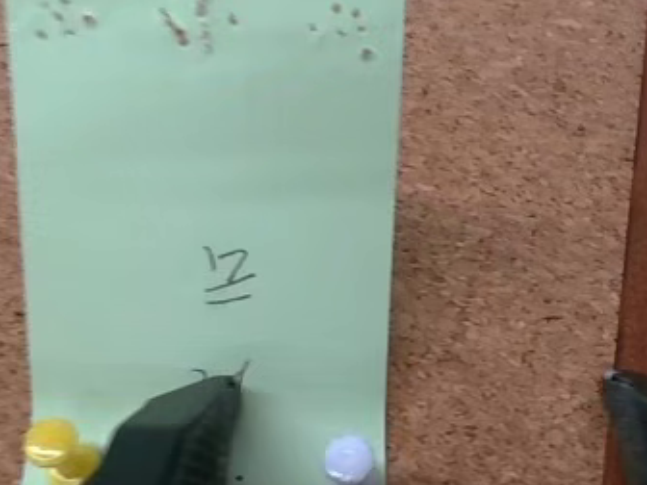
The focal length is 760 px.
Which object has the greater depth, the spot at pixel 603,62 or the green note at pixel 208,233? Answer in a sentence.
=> From the camera's viewpoint, the farther of the spot at pixel 603,62 and the green note at pixel 208,233 is the spot at pixel 603,62.
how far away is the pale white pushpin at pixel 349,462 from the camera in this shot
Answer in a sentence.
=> The pale white pushpin at pixel 349,462 is at a depth of 9.4 centimetres.
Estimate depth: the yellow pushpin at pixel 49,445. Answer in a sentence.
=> The yellow pushpin at pixel 49,445 lies at roughly 9.3 centimetres from the camera.
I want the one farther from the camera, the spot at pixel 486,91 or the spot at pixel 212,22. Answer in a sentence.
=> Checking the spot at pixel 486,91 against the spot at pixel 212,22, the farther from the camera turns out to be the spot at pixel 486,91.
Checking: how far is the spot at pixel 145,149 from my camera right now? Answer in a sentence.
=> The picture puts the spot at pixel 145,149 at a depth of 10.3 centimetres.
